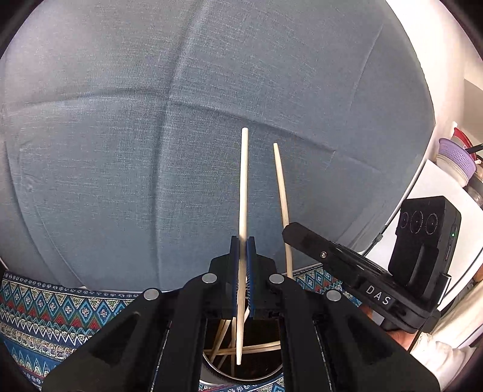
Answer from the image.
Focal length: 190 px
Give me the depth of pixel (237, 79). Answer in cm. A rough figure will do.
13 cm

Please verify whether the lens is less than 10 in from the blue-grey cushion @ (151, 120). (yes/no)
Yes

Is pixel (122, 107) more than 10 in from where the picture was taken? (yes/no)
No

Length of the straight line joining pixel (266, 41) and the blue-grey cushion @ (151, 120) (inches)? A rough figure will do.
5 in

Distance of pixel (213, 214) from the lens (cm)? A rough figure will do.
21 cm

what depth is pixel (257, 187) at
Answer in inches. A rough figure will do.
8 in

